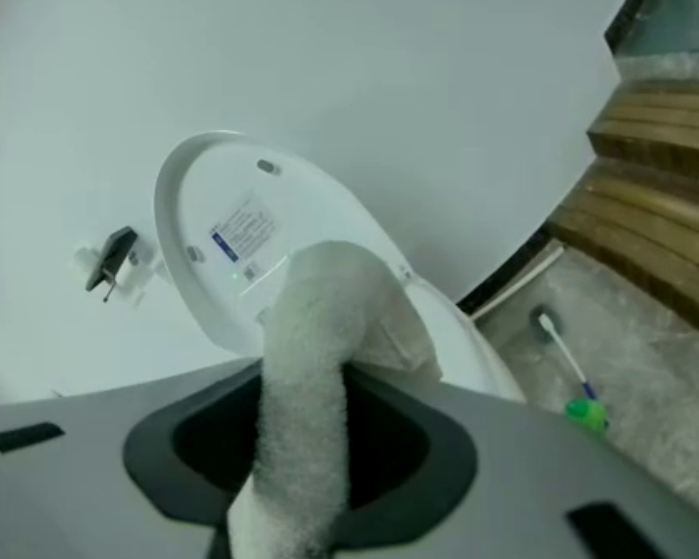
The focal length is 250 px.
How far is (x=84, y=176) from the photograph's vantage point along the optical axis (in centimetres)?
48.6

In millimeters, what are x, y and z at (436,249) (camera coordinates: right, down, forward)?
(269, -88, 773)

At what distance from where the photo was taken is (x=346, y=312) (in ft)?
0.325

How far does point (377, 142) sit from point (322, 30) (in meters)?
0.320

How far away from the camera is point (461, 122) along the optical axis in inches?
23.32

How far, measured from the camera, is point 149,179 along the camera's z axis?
542 millimetres

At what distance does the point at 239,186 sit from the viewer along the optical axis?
46.3 centimetres

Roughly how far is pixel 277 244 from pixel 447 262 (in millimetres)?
553

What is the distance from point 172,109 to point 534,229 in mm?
1188

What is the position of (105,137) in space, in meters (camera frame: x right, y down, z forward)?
(-0.709, -0.401, 0.449)

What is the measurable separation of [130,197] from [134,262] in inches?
8.10

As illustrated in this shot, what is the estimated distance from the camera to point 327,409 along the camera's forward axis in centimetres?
8.1

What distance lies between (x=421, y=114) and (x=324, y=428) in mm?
711

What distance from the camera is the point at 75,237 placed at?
579 millimetres

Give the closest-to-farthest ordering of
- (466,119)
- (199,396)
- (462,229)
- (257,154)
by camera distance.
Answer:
(199,396)
(257,154)
(466,119)
(462,229)

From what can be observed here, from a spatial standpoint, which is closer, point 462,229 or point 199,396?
point 199,396

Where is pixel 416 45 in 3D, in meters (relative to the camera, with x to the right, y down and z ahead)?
(0.199, -0.577, 0.479)

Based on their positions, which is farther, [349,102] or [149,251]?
[149,251]

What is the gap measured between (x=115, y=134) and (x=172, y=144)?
20.7cm

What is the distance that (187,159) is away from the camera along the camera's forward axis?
0.433m

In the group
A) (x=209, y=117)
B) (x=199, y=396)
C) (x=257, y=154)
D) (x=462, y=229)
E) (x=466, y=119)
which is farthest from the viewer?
(x=462, y=229)

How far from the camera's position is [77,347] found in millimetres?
839

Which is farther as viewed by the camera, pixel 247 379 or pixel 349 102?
pixel 349 102
